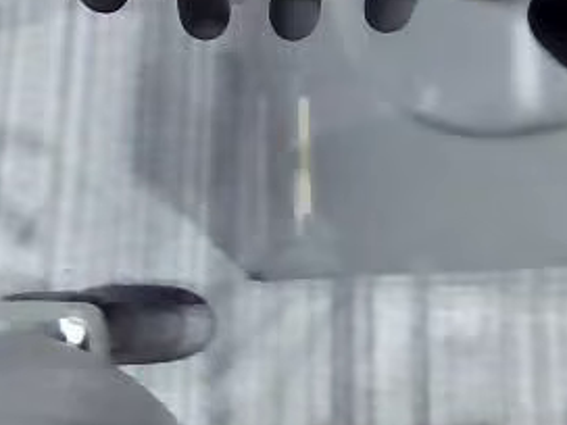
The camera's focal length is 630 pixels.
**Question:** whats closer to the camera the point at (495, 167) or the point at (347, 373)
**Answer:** point at (495, 167)

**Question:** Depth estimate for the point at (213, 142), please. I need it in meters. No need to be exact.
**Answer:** 0.59

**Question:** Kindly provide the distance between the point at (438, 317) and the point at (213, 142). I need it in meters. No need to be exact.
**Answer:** 0.28

